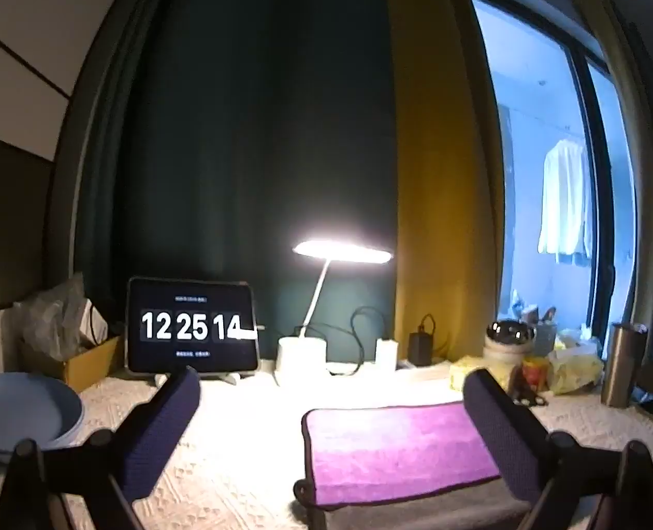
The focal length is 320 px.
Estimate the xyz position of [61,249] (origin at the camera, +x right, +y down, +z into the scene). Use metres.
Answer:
(-0.536, -0.040, 0.475)

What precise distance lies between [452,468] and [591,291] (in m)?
1.168

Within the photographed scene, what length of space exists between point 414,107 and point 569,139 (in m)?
1.830

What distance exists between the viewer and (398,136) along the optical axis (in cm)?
64.3

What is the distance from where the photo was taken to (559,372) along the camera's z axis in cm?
46.4

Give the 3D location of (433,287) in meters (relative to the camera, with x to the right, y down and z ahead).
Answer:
(0.236, 0.048, 0.671)

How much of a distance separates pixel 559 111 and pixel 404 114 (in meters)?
2.431

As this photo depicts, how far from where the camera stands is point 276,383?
0.547 meters

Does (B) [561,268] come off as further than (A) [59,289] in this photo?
Yes

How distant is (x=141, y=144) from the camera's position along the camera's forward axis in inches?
21.62

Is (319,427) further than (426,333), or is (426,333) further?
(426,333)

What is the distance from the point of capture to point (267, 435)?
36.5 centimetres

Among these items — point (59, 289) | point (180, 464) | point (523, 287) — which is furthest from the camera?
point (523, 287)

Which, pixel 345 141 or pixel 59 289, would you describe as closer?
pixel 59 289

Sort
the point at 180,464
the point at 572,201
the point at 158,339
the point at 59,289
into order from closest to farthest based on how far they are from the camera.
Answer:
the point at 180,464, the point at 59,289, the point at 158,339, the point at 572,201

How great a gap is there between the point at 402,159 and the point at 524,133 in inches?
86.44

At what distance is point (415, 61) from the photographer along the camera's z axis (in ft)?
2.031

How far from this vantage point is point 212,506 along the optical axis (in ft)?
0.705

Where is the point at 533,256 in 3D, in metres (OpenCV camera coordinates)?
(1.621, -0.088, 2.115)

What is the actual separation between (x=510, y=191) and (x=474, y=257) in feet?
6.837

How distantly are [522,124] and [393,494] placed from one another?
2.776 m

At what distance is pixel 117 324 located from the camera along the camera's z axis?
490 mm

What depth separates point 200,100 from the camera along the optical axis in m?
0.567
